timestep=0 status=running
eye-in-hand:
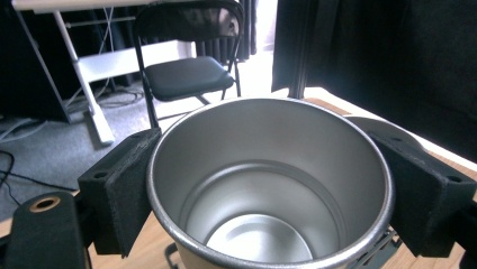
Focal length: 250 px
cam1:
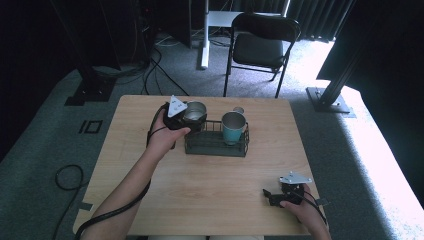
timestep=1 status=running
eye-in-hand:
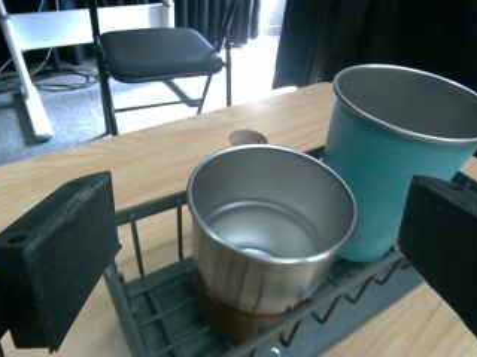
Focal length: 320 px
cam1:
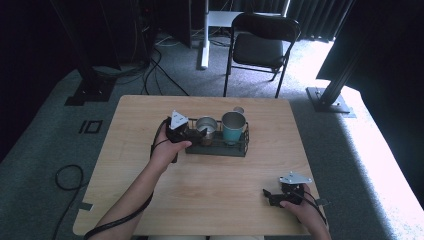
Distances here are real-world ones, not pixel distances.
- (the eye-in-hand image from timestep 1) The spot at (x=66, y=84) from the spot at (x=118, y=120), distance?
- 18.8 inches
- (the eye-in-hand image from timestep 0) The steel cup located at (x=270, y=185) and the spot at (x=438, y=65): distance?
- 52.8 inches
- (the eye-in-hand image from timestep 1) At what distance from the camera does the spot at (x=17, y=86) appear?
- 63.7 inches
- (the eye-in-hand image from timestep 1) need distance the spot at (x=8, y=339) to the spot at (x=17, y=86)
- 71.4 inches
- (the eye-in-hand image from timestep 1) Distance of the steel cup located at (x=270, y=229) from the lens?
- 7.6 inches
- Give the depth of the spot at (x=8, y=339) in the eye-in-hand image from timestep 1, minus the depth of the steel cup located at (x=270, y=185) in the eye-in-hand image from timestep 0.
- 3.1 inches
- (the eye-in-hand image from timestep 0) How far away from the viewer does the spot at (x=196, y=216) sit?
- 4.4 inches
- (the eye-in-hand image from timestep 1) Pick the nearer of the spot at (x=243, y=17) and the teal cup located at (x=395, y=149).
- The teal cup located at (x=395, y=149)
